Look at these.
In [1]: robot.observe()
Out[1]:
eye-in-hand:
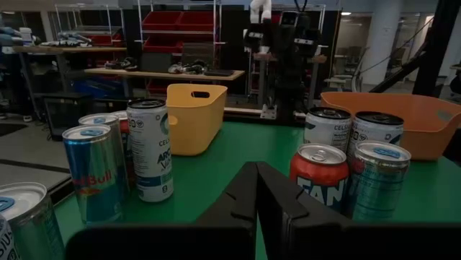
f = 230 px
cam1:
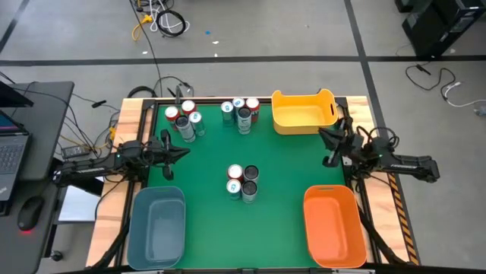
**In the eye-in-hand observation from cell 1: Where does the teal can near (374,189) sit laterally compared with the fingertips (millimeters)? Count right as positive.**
139

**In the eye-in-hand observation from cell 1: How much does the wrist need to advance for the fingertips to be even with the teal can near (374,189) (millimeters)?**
112

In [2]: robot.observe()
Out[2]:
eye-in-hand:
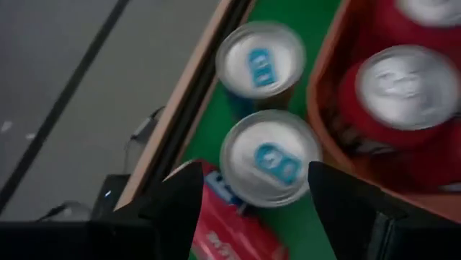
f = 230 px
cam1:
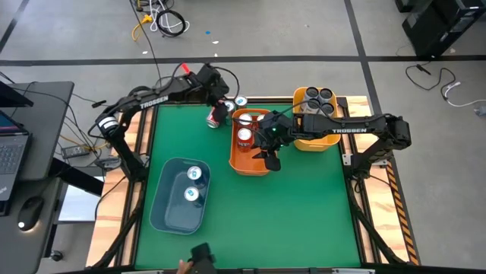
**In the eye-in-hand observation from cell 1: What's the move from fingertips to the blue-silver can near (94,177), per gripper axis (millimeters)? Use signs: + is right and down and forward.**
[-179, 93, 150]

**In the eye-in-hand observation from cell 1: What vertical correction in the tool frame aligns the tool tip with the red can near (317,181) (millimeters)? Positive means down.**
80

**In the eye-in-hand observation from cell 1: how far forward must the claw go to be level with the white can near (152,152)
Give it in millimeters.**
210

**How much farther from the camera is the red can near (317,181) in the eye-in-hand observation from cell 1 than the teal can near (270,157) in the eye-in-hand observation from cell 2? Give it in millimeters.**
129

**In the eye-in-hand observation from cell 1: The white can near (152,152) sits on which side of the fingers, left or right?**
left

